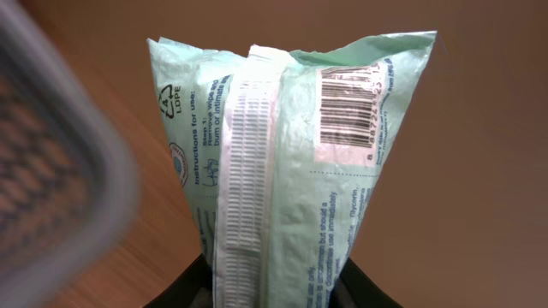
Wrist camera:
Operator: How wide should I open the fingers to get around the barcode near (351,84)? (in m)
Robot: 0.014
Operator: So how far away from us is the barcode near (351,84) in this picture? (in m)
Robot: 0.065
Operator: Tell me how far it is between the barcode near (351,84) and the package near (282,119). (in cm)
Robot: 1.9
